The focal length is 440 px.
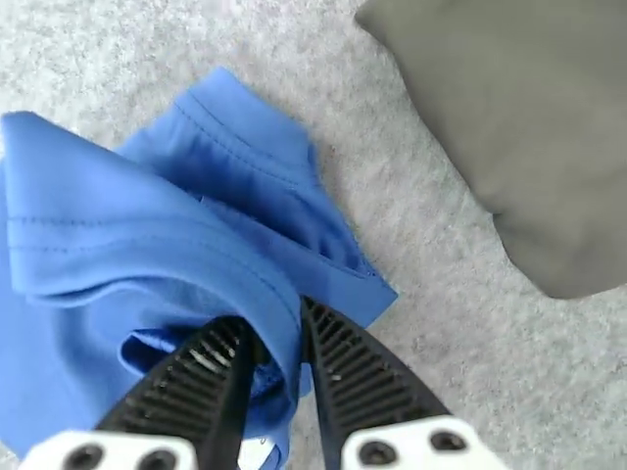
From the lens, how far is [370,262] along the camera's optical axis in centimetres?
20.2

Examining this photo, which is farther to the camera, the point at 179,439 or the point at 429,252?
the point at 429,252

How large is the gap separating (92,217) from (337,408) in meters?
0.079

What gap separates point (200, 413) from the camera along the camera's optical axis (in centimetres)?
8.4

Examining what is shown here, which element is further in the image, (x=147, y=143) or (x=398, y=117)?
(x=398, y=117)

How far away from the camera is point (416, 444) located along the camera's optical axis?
73 millimetres

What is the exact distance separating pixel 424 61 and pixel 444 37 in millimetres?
10

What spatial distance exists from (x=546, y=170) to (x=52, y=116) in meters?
0.205

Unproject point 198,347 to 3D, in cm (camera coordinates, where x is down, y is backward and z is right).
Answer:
(2.7, -10.2, -2.4)

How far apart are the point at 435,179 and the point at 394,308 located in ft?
0.204

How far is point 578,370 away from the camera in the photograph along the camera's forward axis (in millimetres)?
207

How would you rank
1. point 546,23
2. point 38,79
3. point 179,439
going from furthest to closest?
point 38,79 > point 546,23 > point 179,439

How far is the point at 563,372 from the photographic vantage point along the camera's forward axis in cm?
20.7

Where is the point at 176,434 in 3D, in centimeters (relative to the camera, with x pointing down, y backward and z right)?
(3.6, -7.9, -2.2)

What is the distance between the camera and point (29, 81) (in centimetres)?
19.6

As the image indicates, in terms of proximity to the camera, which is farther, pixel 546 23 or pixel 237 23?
pixel 237 23

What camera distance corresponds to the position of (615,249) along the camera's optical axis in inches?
6.46

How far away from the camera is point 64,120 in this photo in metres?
0.196

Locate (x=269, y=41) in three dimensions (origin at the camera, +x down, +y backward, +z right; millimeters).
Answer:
(-85, -201, -15)

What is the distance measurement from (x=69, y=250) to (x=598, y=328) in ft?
0.729

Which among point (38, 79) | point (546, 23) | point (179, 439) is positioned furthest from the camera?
point (38, 79)

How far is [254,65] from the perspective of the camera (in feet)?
0.657

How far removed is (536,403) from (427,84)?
0.152m
